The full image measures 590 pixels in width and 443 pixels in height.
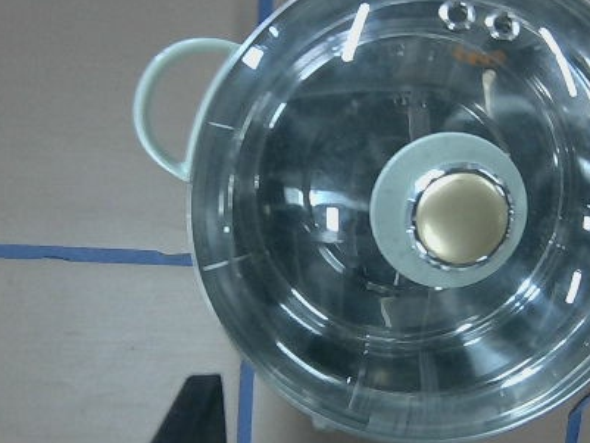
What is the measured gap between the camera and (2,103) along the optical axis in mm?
466

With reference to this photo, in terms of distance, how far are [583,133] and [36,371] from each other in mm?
387

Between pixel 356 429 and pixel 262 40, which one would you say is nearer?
pixel 262 40

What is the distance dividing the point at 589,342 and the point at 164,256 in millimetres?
281

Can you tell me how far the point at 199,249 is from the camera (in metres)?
0.341

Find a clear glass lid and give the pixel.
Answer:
(314,217)

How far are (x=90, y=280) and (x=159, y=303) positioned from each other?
48 millimetres

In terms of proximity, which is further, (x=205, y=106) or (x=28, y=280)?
(x=28, y=280)

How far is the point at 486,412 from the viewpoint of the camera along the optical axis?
0.340m

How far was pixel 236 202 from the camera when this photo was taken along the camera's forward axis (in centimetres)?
34.2

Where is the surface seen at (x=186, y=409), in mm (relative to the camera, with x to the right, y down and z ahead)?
(-20, 35, 132)

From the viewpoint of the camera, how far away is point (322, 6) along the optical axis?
0.313 metres

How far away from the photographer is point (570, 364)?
0.332 metres

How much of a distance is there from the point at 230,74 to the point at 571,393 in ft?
0.748

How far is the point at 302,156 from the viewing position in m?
0.335

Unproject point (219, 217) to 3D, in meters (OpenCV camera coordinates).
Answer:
(-0.036, -0.002, 0.342)

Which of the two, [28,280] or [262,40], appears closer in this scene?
[262,40]

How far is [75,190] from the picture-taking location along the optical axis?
0.474 metres
